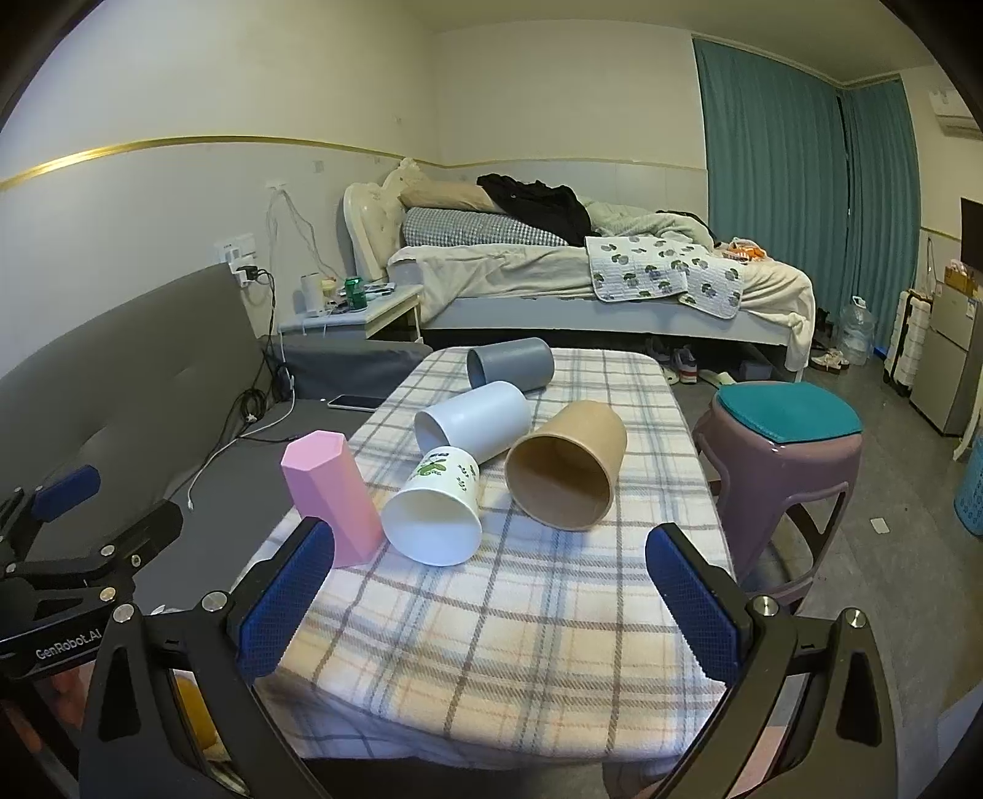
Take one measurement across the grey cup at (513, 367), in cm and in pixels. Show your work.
Actual span ≈ 11.7 cm
Edges: (468, 375), (553, 360)
Span in pixels = sqrt((553 - 468)^2 + (375 - 360)^2) = 86 px
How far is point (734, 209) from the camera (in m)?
2.26
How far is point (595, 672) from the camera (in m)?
0.18
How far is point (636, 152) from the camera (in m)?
2.24
